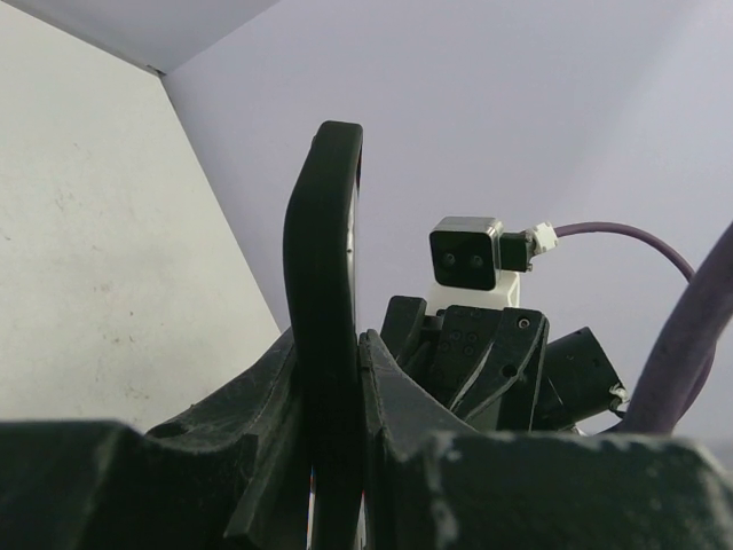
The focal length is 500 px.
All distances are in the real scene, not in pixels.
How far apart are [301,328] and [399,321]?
206mm

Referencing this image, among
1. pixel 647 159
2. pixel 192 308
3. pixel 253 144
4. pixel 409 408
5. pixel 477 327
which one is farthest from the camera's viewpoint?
pixel 253 144

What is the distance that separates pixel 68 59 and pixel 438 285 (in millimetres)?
548

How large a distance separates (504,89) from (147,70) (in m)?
0.573

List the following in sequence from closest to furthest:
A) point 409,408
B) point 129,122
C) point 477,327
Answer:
point 409,408 < point 477,327 < point 129,122

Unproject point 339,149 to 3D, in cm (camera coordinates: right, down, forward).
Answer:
(-0.5, -2.4, 9.7)

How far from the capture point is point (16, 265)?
0.388 metres

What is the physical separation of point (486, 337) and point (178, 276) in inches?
17.08

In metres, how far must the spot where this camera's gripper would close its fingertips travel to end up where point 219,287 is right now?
0.563

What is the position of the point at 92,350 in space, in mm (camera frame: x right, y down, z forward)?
(-239, 65, 422)

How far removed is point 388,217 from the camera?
0.803 meters

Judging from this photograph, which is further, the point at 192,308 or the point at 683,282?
the point at 683,282

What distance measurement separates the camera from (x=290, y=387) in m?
0.096

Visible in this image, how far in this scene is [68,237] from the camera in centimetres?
45.4

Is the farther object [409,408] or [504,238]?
[504,238]

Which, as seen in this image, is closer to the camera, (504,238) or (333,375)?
(333,375)

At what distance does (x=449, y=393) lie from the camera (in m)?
0.267

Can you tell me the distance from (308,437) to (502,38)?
0.794 metres

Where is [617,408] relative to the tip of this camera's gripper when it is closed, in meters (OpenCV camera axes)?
(0.183, 0.074, 0.195)

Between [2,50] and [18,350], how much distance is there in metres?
0.327

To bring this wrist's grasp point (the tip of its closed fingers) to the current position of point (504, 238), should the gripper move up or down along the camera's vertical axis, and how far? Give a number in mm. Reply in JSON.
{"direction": "up", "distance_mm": 41}

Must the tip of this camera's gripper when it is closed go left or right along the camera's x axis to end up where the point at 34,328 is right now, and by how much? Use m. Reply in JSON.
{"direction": "left", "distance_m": 0.252}

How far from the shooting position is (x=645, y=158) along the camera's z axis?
73.9 centimetres

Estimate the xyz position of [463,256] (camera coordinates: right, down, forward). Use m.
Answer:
(0.059, -0.012, 0.308)

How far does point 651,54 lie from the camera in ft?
2.379

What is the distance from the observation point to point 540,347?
276 mm

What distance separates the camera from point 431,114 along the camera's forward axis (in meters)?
0.781
